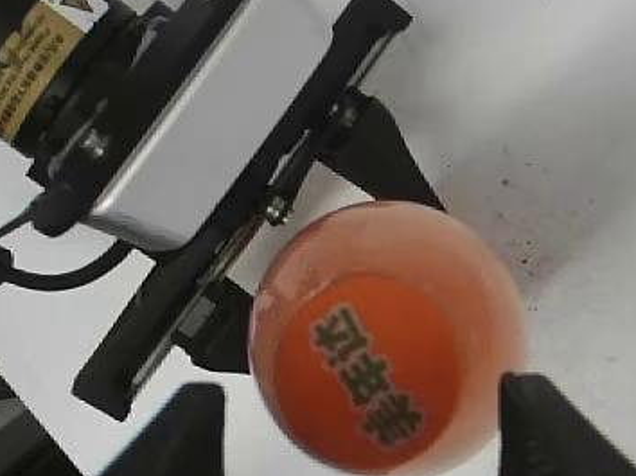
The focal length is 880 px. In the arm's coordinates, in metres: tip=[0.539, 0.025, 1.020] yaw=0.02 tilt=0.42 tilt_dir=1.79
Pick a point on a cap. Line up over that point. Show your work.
Cap: pixel (371, 374)
Where the gripper would land: (366, 431)
Gap right in the picture ≈ 0.000 m
Gap up in the picture ≈ 0.009 m
Picture right, in the arm's axes = (cos(yaw), sin(yaw)) = (cos(0.02), sin(0.02)) = (1.000, 0.020)
Picture up, in the arm's axes = (-sin(yaw), cos(yaw)) = (-0.020, 1.000)
Move = gap right × picture right + gap up × picture up = 0.000 × (1.000, 0.020) + 0.009 × (-0.020, 1.000) = (0.000, 0.009) m
Goal = tip + move = (0.539, 0.025) + (0.000, 0.009) = (0.539, 0.034) m
Distance to move = √(0.000² + 0.009²) = 0.009 m
Lined up already (within 0.02 m)? 0.009 < 0.02, so yes
